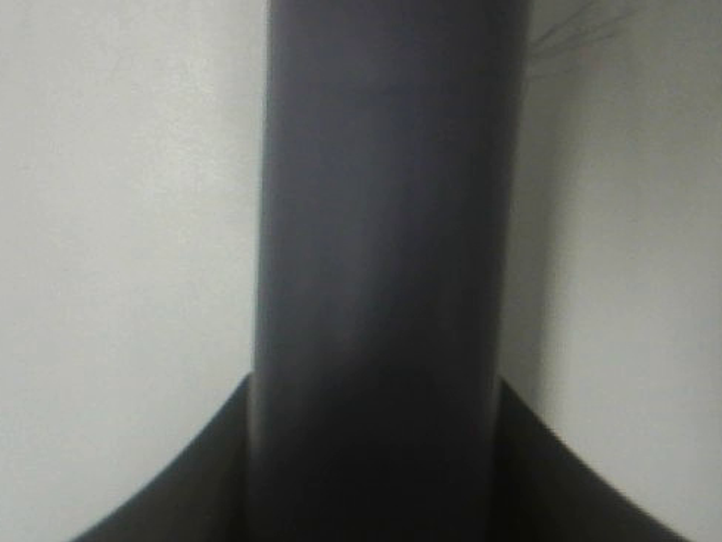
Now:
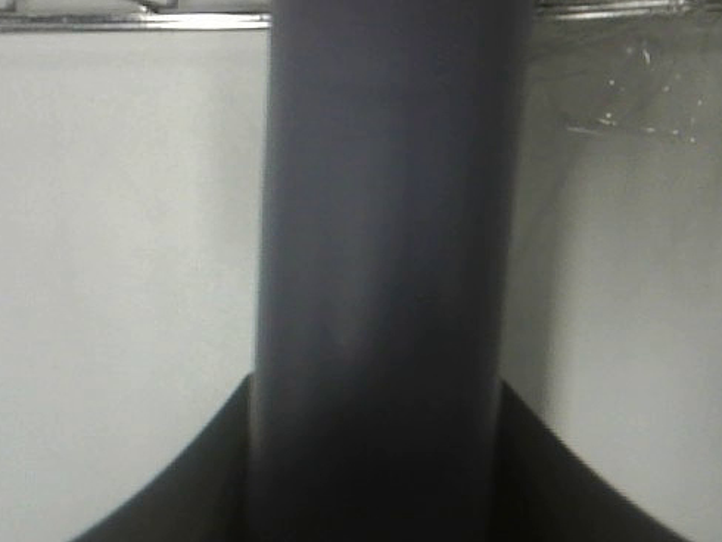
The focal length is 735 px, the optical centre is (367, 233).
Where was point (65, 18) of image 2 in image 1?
out of view
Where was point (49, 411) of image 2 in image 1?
[6, 220]
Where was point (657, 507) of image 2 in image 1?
[601, 292]
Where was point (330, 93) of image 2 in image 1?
moved
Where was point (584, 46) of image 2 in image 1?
out of view
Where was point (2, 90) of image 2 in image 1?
out of view
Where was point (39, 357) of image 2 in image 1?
out of view
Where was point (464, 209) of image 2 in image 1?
moved
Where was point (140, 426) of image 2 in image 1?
[98, 232]
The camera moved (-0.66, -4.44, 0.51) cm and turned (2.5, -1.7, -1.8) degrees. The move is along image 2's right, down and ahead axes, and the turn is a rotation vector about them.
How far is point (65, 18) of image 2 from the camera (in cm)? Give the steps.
In image 1: out of view, so can't triangulate
Depth by eye ≈ 16.8 cm
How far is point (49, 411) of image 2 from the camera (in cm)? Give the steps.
In image 1: (6, 220)
Lens distortion: small
Corrected for the turn = (6, 220) rotated by (-2.5, 1.7, 1.8) degrees = (33, 241)
Disparity in y = 241 - 411 = -170 px
Pixels from centre = 241 - 233 = 8 px
Depth = (focal length * move down - pixels from centre * move ahead) / disparity = (735 * (-4.44) - 8 * 0.51) / (-170) = (-3263.4 - 4.08) / (-170) = -3267.48 / (-170) = 19.2 cm
